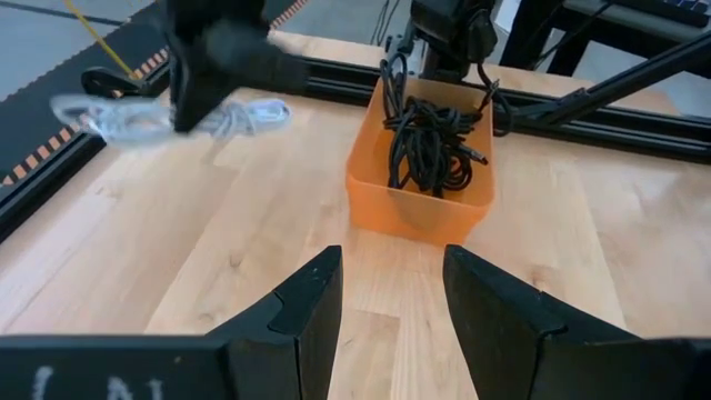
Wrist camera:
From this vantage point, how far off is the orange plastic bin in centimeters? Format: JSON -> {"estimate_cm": 30.6}
